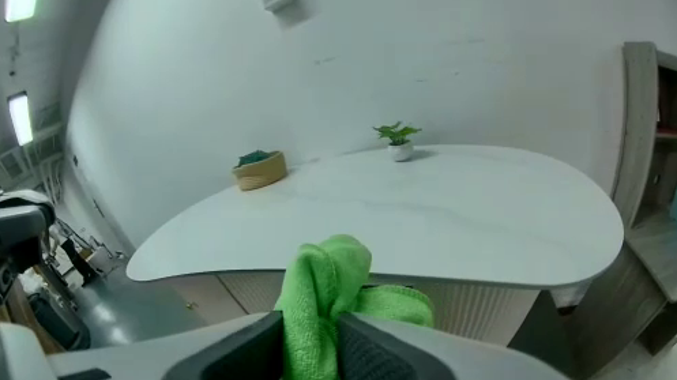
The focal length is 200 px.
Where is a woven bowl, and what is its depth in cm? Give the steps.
Location: (270, 170)
Opposite edges: (238, 182), (285, 161)
Apparent span = √((285 - 238)² + (182 - 161)²) = 51 px
Real span ≈ 18.5 cm
Depth = focal length · real span / apparent span = 200 · 18.5 / 51 = 72.5 cm
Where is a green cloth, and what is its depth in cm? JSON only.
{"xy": [324, 282], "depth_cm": 11.0}
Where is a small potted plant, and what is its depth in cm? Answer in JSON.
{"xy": [399, 143], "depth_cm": 46.0}
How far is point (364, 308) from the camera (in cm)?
11.4
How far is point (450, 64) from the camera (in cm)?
43.3
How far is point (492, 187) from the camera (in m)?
0.271
